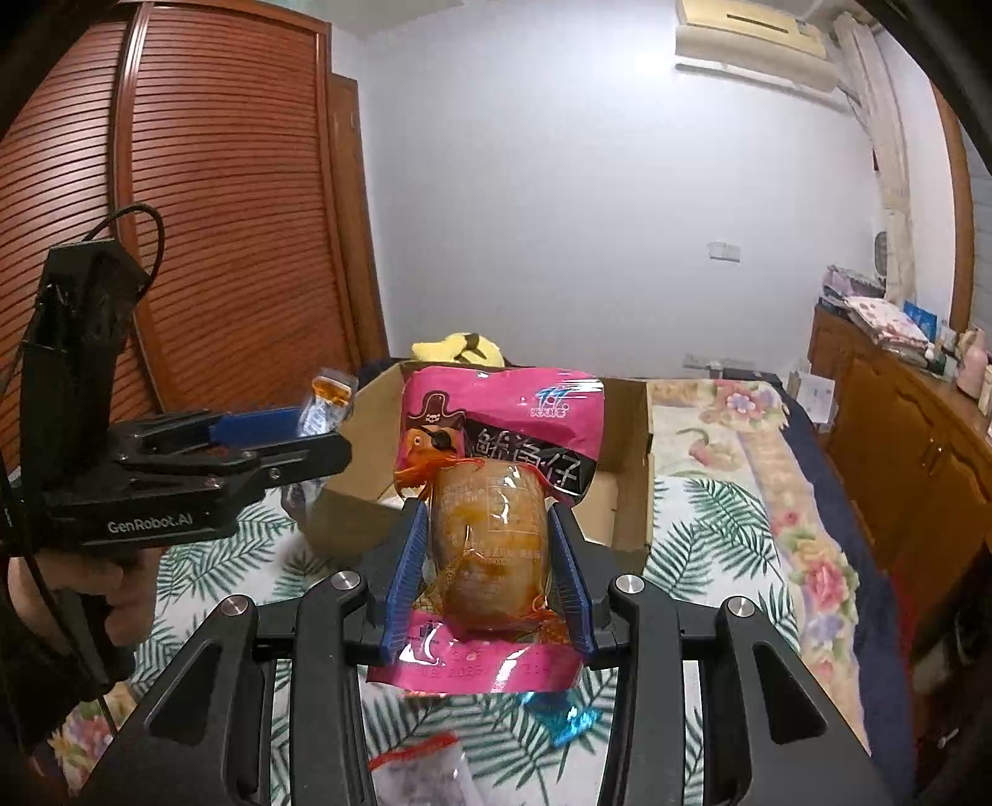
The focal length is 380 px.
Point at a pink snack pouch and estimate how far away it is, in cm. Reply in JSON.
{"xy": [535, 415], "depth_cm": 12.6}
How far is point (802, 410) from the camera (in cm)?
98.7
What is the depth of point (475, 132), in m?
1.639
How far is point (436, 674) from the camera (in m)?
0.080
